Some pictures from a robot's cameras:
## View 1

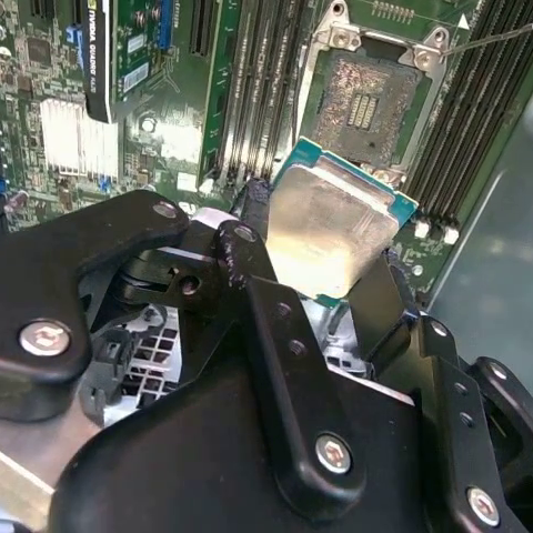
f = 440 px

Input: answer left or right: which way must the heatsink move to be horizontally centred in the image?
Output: right
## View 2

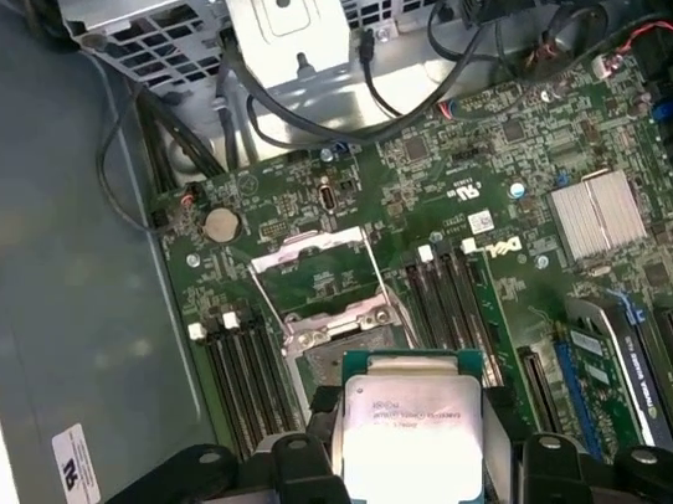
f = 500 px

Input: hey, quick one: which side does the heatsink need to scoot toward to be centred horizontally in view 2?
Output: left
